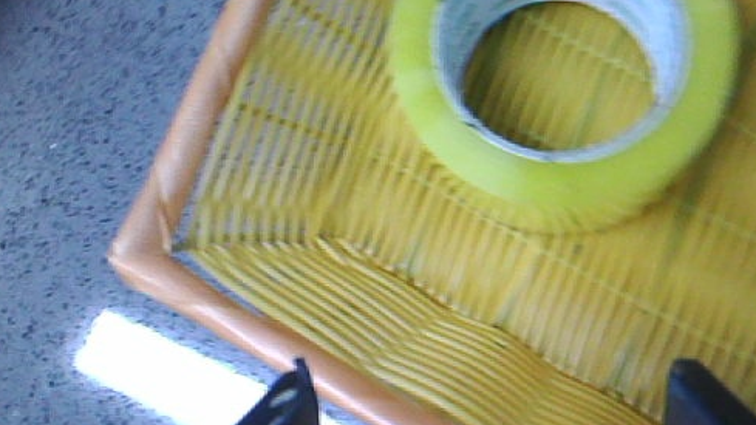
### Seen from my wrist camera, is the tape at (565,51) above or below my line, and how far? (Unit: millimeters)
Moving 26 millimetres up aligns it.

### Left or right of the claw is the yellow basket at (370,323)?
Left, no doubt.

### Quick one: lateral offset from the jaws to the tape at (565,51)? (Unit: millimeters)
35 millimetres right or so.

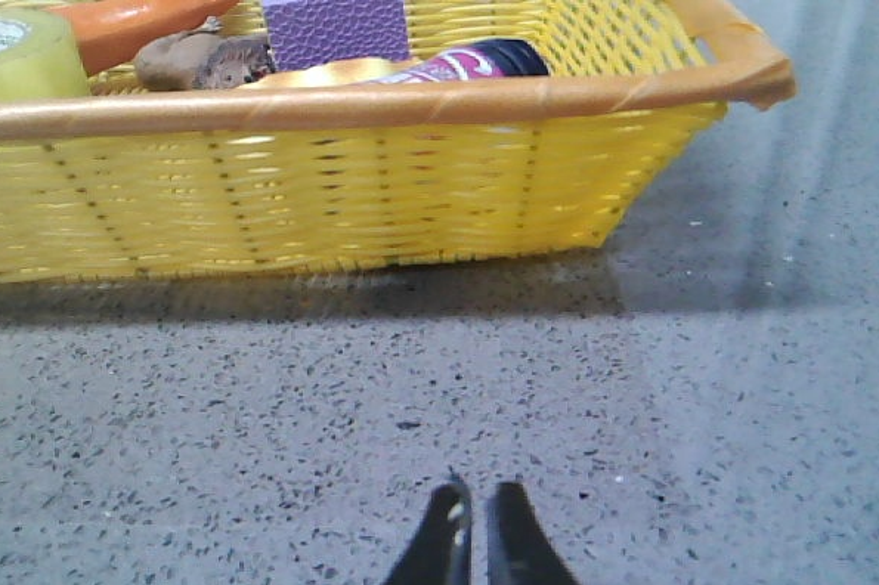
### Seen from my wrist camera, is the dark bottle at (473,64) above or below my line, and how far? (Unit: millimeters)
Moving 72 millimetres up aligns it.

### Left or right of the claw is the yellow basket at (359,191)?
Left, no doubt.

